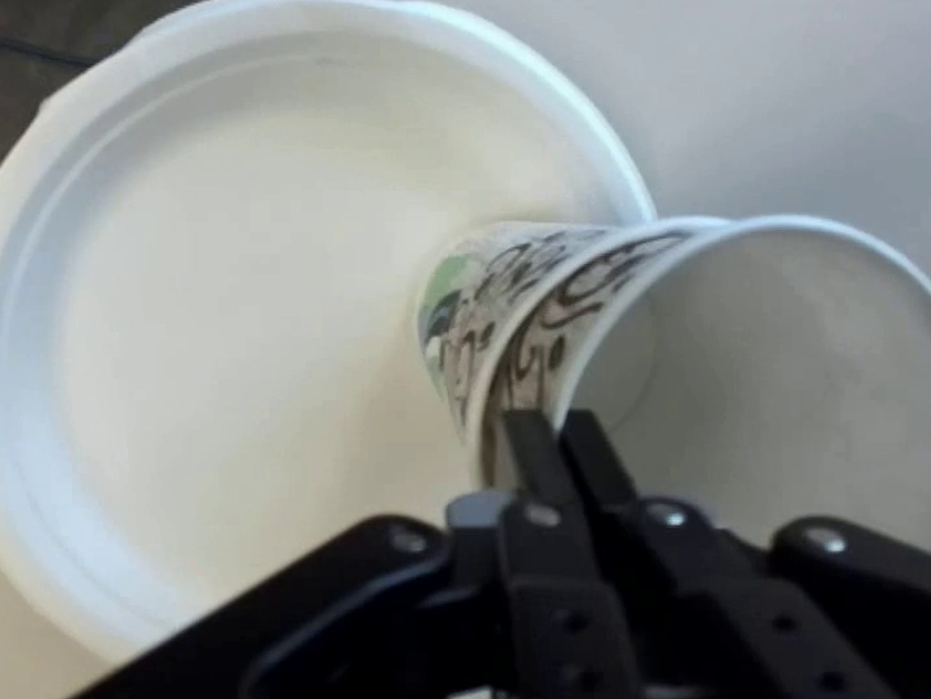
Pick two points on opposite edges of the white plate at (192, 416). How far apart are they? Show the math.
Actual size ~ 21.3 cm
Opposite edges: (31, 602), (464, 14)
Apparent size = sqrt((464 - 31)**2 + (602 - 14)**2) = 730 px
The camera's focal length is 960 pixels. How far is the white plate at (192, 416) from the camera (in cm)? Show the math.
Distance from the camera = focal length * actual size / apparent size = 960 * 21.3 / 730 = 28.0 cm
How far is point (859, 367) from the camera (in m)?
0.190
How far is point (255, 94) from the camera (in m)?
0.269
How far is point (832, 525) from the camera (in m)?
0.122
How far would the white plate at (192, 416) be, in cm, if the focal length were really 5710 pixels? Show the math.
Distance from the camera = focal length * actual size / apparent size = 5710 * 21.3 / 730 = 166.6 cm
